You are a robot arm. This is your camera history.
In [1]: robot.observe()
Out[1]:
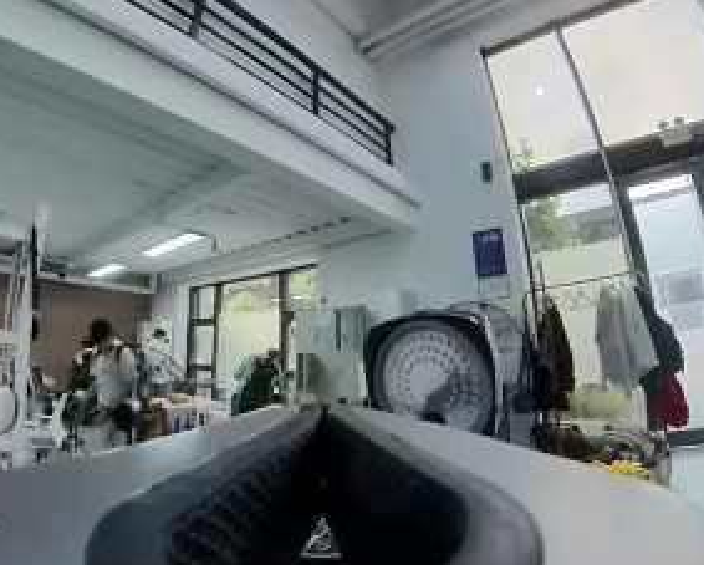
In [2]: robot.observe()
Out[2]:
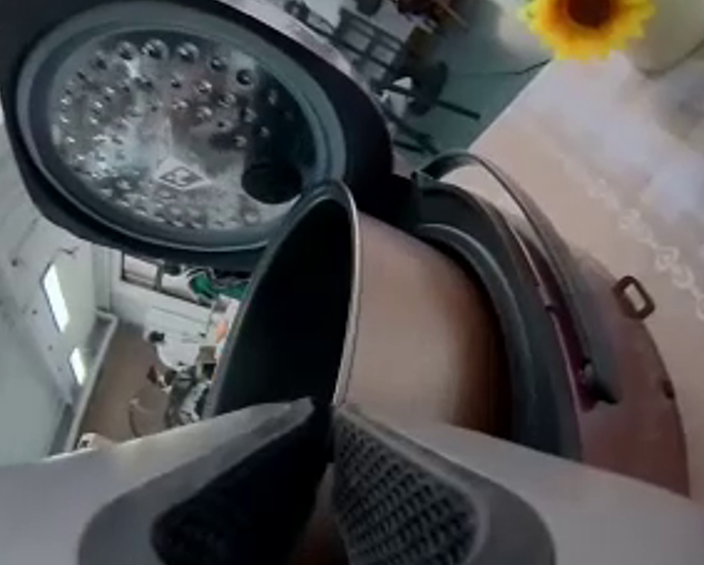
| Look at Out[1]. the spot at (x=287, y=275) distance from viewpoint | 535 centimetres. |
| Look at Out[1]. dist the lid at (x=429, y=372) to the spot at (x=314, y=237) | 412 centimetres. |
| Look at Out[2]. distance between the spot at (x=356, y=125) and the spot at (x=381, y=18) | 296 centimetres. |
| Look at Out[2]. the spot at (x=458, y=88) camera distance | 197 centimetres. |
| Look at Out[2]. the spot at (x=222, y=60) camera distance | 18 centimetres. |
